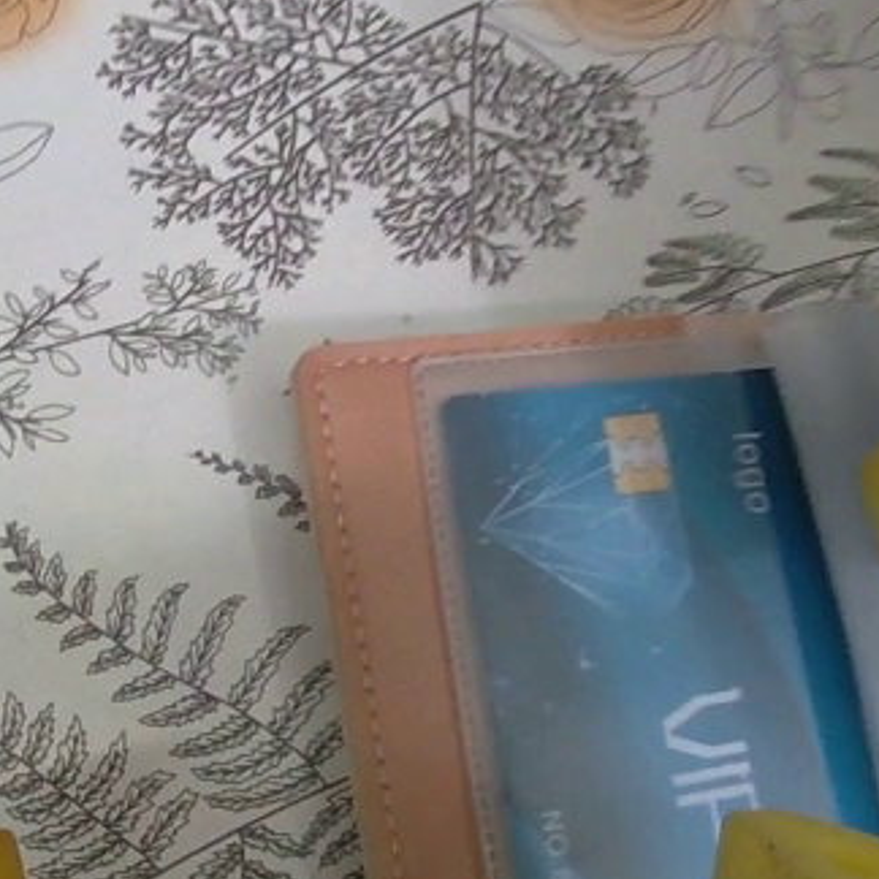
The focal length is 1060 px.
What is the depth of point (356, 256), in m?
0.161
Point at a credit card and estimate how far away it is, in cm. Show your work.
Location: (657, 682)
Edges: (477, 744), (853, 678)
Apparent span = √((853 - 477)² + (744 - 678)²) = 382 px
Actual span ≈ 5.4 cm
Depth = focal length · actual span / apparent span = 1060 · 5.4 / 382 = 15.0 cm
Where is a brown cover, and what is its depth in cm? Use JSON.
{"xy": [356, 389], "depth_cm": 14.5}
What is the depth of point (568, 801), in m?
0.136
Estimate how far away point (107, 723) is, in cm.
14.4
